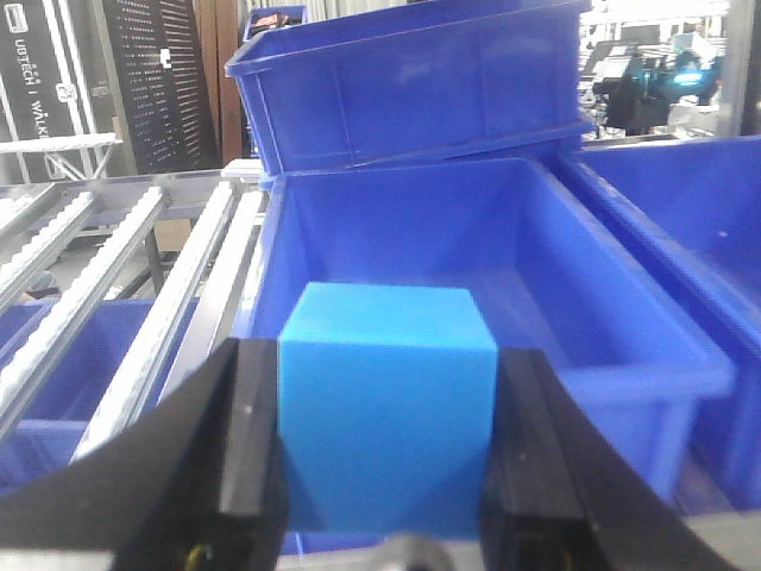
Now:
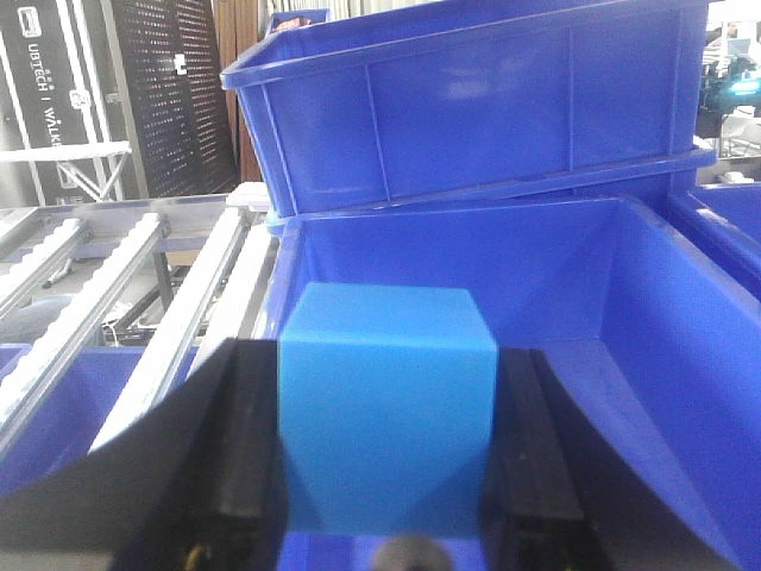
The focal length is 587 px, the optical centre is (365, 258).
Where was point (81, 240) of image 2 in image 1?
[94, 211]
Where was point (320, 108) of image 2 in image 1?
[299, 92]
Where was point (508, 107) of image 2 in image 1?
[440, 90]
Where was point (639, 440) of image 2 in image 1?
[532, 328]
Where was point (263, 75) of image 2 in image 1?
[256, 66]
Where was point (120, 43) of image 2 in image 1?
[110, 39]
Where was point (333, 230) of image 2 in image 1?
[311, 184]
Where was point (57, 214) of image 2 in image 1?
[72, 188]
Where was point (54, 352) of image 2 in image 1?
[89, 289]
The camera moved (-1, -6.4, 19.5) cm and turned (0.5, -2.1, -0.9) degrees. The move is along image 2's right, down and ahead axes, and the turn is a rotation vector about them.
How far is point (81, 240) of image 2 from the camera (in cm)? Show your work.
In image 1: (94, 211)
Lens distortion: small
Without the rotation = (94, 211) rotated by (-0.5, 2.1, 0.9) degrees = (121, 213)
Parallax in x = 121 - 81 = 40 px
Pixels from centre = 121 - 365 = -244 px
Depth = (focal length * move right - pixels from centre * move ahead) / parallax = (587 * (-1) - (-244) * 19.5) / 40 = (-587 - (-4758)) / 40 = 4171 / 40 = 104.3 cm
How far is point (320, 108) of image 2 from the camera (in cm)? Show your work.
In image 1: (299, 92)
Lens distortion: small
Without the rotation = (299, 92) rotated by (-0.5, 2.1, 0.9) degrees = (323, 97)
Parallax in y = 97 - 108 = -11 px
Pixels from centre = 97 - 258 = -161 px
Depth = (focal length * move down - pixels from centre * move ahead) / parallax = (587 * (-6.4) - (-161) * 19.5) / (-11) = (-3756.8 - (-3139.5)) / (-11) = -617.3 / (-11) = 56.1 cm
